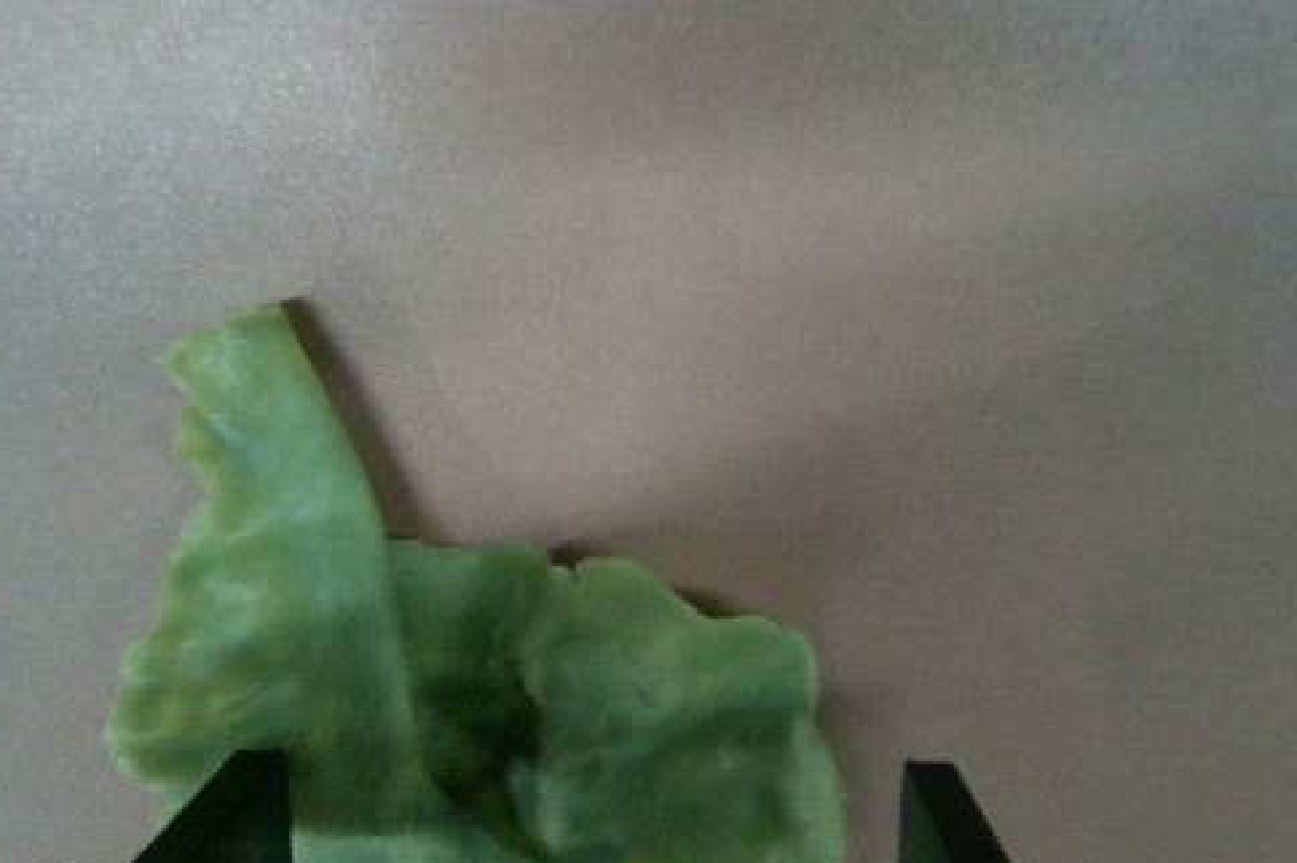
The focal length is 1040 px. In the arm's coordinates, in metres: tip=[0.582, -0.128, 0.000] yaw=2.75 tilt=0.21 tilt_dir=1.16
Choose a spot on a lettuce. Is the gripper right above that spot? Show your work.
Lettuce: at (566, 802)
Going straight down, the gripper lands at: (597, 811)
Gap right in the image ≈ -0.004 m
Gap up in the image ≈ 0.005 m
Image right, in the arm's axes = (cos(yaw), sin(yaw)) = (cos(2.75), sin(2.75)) = (-0.924, 0.382)
Image up, in the arm's axes = (-sin(yaw), cos(yaw)) = (-0.382, -0.924)
Move = gap right × image right + gap up × image up = -0.004 × (-0.924, 0.382) + 0.005 × (-0.382, -0.924) = (0.002, -0.006) m
New position = tip + move = (0.582, -0.128) + (0.002, -0.006) = (0.584, -0.134) m
Distance to move = √(0.002² + (-0.006)²) = 0.006 m
Lined up (within 0.02 m)? 0.006 < 0.02, so yes
